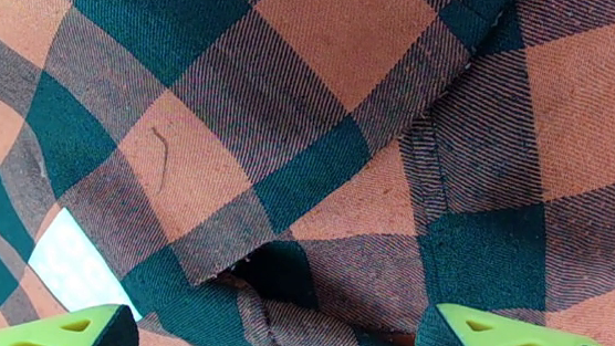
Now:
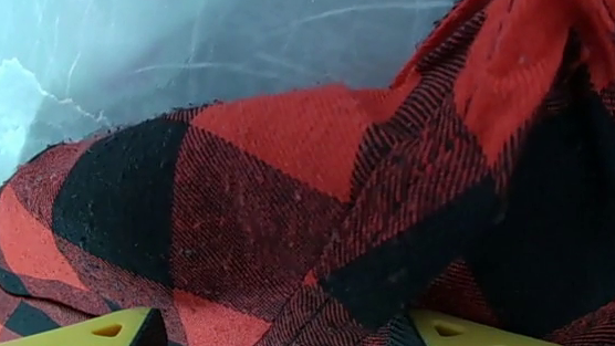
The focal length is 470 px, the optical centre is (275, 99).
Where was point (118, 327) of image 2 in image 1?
on the gripper
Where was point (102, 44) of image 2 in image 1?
out of view
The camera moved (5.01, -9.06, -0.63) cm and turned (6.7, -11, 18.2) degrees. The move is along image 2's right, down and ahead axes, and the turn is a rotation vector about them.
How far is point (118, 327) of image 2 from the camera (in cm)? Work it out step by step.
In image 1: it moves with the camera, so can't triangulate
Depth by eye ≈ 7.7 cm
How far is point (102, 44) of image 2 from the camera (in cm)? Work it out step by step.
In image 1: out of view, so can't triangulate
Depth by eye ≈ 13.4 cm
